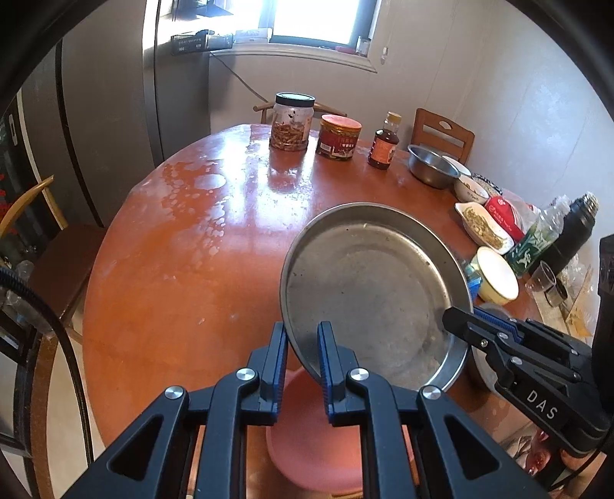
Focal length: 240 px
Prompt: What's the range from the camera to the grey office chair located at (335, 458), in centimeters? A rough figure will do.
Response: no grey office chair visible

Prompt: Find the distance between the table located at (172, 245) and the camera. [centimeters] A rough figure will do.
Response: about 29 centimetres

Prompt: Measured from the camera, is the spot at (301, 421) farther than the spot at (238, 303)? Answer yes or no.
Response: no

Prompt: Point to a steel pan, then give the depth in centimeters.
Response: (368, 284), 15 centimetres

Prompt: How far does the camera sit from the spot at (461, 323), in centimeters? A rough figure will do.
Response: about 13 centimetres

